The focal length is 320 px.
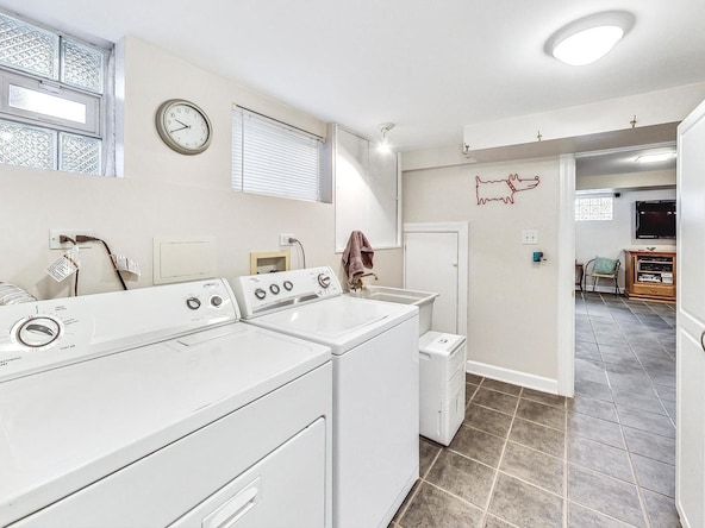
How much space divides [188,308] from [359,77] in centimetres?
153

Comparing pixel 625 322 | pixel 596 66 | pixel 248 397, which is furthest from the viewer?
pixel 625 322

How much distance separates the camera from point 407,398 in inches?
64.2

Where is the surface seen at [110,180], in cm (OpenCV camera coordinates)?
(-104, -36, 137)

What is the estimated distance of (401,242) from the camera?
11.5 feet

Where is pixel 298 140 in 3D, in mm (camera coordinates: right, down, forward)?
(-402, -912, 2371)

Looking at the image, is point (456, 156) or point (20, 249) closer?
point (20, 249)

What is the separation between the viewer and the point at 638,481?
1.75 m

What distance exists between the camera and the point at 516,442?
2.09 meters

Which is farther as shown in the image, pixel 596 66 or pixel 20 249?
pixel 596 66

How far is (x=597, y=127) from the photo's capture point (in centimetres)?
214

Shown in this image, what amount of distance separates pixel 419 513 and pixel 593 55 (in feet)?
7.60

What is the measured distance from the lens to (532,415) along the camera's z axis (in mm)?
2409

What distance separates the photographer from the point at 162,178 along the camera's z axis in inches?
61.4

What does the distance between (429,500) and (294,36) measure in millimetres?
2371

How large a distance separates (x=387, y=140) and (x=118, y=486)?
295 cm

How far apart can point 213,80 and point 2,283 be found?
4.42ft

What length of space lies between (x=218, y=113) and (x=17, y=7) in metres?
0.80

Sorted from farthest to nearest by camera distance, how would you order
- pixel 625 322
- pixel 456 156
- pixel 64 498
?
pixel 625 322, pixel 456 156, pixel 64 498

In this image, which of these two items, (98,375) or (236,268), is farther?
(236,268)

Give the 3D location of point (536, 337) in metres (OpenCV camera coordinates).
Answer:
(1.63, 0.65, 2.84)

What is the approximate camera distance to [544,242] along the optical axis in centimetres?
277

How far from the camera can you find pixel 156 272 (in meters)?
1.51
